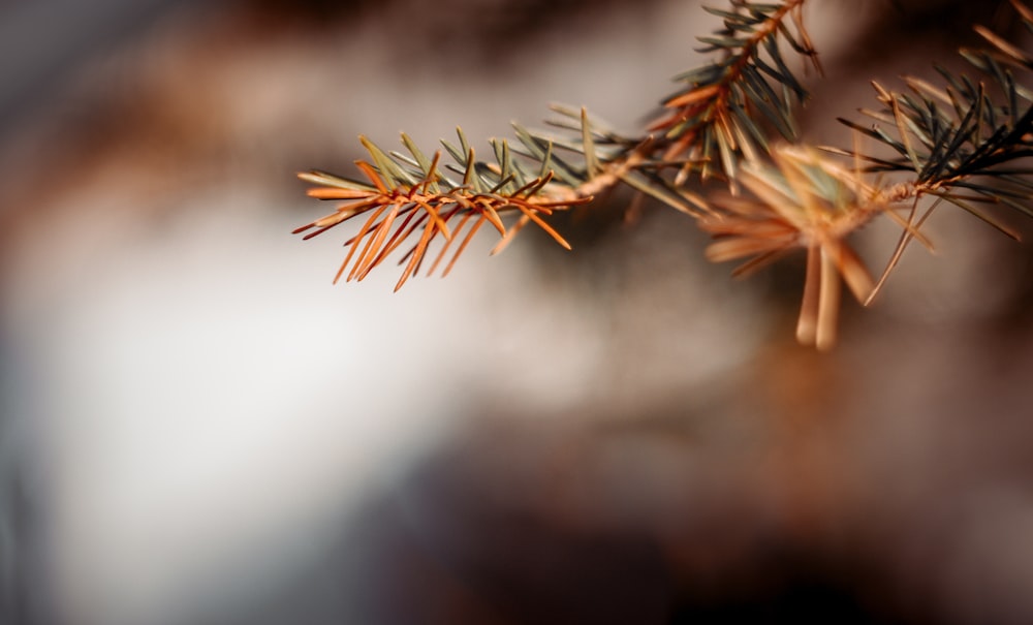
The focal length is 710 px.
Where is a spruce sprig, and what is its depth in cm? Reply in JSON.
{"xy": [440, 201], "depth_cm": 14.5}
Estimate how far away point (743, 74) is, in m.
0.172
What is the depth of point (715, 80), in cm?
17.7
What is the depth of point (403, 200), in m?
0.143
